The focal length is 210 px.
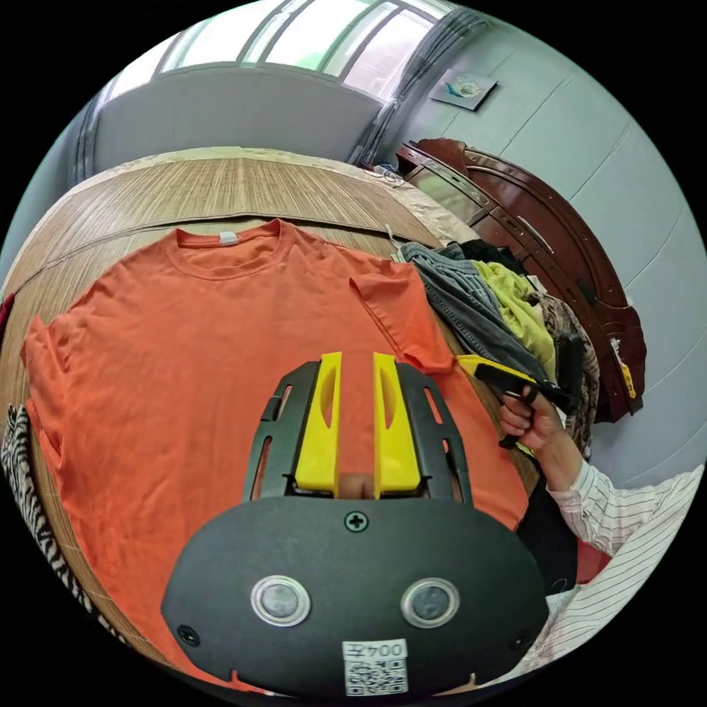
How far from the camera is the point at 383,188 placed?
3.132 ft

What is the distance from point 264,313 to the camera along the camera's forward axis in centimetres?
26.9

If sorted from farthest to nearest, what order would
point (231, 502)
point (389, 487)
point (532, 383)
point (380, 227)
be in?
point (380, 227), point (532, 383), point (231, 502), point (389, 487)

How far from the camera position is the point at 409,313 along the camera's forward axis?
384 mm

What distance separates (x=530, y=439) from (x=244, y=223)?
66.0cm

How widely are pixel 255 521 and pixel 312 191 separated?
792 mm

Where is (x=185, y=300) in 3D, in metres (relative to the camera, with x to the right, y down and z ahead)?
(-0.237, -0.084, 0.224)

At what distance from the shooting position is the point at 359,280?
366mm

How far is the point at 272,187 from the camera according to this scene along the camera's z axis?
18.56 inches

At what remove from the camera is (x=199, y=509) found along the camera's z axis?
134 millimetres

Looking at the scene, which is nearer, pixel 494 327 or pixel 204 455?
pixel 204 455

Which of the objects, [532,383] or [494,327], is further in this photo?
[494,327]

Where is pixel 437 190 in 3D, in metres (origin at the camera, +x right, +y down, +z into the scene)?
(0.559, -1.166, 1.078)

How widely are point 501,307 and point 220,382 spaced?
23.15 inches

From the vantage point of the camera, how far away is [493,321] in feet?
1.29

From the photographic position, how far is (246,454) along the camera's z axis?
0.18m

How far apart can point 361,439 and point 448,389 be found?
7.67 inches

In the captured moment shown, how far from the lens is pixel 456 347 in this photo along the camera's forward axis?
428 mm

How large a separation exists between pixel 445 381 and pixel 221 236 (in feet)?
1.62

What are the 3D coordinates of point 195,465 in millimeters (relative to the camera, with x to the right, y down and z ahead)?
(-160, 104, 154)

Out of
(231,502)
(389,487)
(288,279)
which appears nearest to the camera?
(389,487)

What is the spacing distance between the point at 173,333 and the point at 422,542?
30.4 cm
